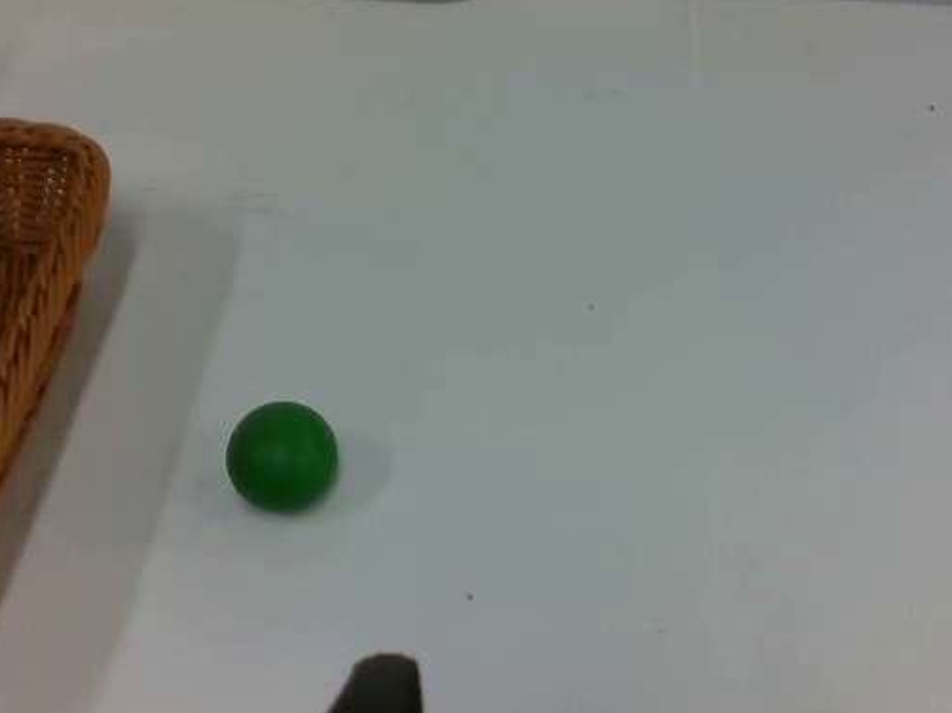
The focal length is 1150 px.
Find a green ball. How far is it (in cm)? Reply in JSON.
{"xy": [285, 457], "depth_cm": 45.1}
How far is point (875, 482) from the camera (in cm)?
49.0
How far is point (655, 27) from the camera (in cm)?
72.3
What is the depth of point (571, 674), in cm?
42.9
